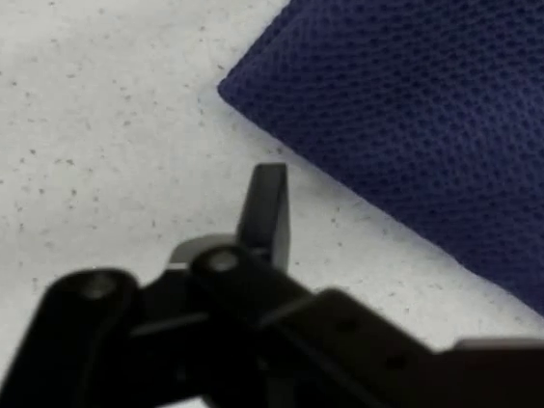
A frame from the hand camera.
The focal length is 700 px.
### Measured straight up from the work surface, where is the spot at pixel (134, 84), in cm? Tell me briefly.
It's 0.0 centimeters up.

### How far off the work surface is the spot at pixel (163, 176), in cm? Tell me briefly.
It's 0.0 centimeters up.

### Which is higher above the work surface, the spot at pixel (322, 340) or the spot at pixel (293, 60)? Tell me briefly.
The spot at pixel (322, 340) is higher.

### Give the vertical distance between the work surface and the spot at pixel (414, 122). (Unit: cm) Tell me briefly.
Its height is 2.2 centimeters.

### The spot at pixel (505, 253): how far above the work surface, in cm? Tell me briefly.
Its height is 1.8 centimeters.

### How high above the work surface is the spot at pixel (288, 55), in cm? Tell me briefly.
Its height is 2.9 centimeters.

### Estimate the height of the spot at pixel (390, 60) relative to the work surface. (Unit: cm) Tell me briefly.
Its height is 2.7 centimeters.

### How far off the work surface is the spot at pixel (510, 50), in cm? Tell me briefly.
Its height is 1.6 centimeters.

